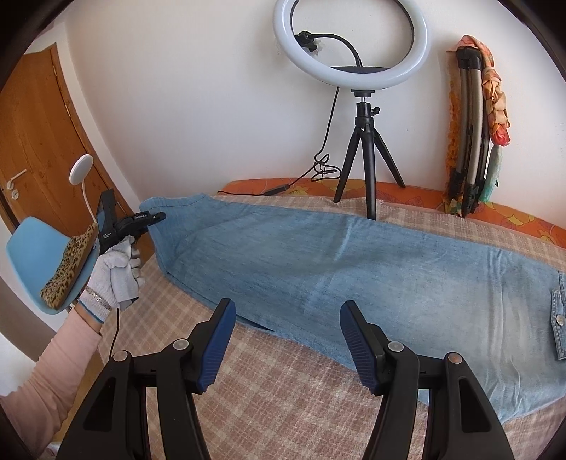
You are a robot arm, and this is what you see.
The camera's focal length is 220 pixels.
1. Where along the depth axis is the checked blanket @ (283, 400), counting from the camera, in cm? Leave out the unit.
19.8
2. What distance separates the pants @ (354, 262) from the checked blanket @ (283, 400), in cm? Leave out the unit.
20.5
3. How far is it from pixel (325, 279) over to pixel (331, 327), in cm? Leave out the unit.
7.2
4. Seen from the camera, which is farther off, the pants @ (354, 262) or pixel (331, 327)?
pants @ (354, 262)
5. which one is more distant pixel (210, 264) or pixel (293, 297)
pixel (210, 264)
